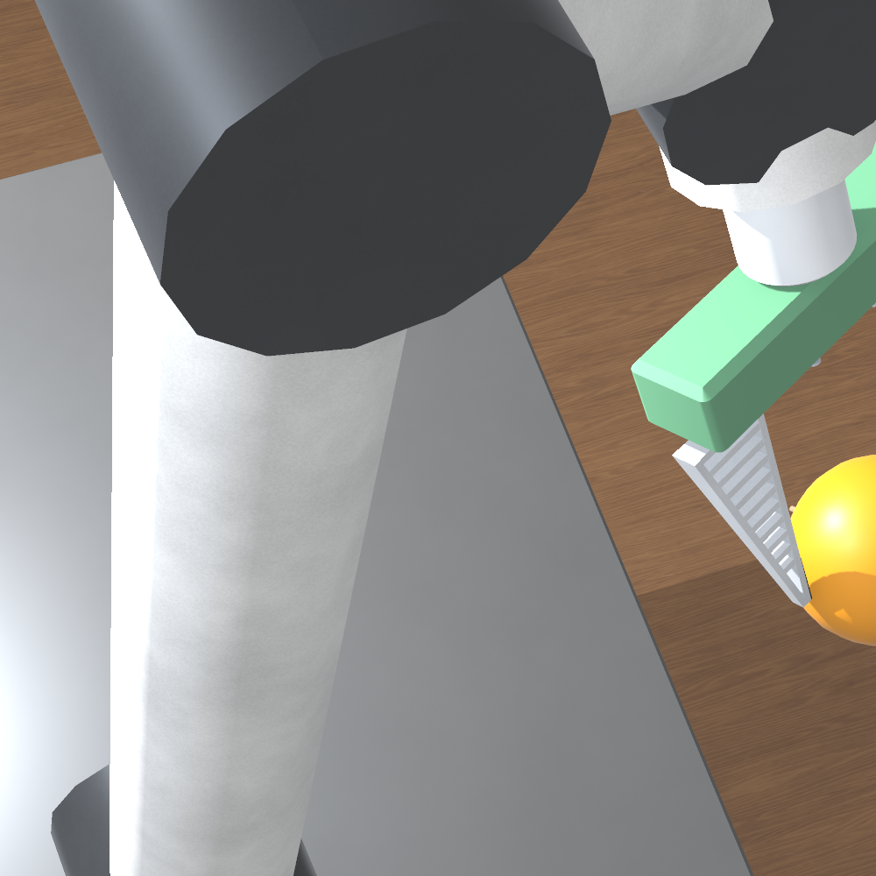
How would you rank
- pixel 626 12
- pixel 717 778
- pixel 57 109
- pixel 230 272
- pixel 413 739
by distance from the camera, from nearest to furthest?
pixel 230 272 < pixel 626 12 < pixel 413 739 < pixel 717 778 < pixel 57 109

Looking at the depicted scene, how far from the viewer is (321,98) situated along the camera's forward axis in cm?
35.0

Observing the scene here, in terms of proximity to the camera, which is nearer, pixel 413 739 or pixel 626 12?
pixel 626 12

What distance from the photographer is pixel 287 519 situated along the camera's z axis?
1.647 feet

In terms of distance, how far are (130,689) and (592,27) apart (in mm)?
265

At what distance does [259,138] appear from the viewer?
1.155ft

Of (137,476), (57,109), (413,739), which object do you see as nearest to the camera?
(137,476)

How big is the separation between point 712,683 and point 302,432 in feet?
5.260

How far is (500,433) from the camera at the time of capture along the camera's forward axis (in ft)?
3.634

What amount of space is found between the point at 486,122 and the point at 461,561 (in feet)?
2.309

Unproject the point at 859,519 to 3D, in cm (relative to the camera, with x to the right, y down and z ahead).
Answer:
(15.8, 3.1, 75.1)

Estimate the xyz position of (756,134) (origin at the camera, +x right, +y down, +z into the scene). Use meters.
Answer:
(0.096, -0.091, 0.602)

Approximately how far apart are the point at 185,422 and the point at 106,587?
0.608 m

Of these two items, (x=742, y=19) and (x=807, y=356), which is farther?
(x=807, y=356)

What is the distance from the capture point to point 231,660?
1.847 feet

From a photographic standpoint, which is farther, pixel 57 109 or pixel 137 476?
pixel 57 109

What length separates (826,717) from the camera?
2.003 meters

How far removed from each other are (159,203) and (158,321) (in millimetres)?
89

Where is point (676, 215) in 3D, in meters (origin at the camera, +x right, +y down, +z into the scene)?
(0.277, -0.258, 2.318)

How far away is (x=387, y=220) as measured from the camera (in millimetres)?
388

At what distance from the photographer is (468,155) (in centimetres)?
38.1

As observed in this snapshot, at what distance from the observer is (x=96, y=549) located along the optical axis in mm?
1075

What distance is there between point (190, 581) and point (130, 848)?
21.1 centimetres
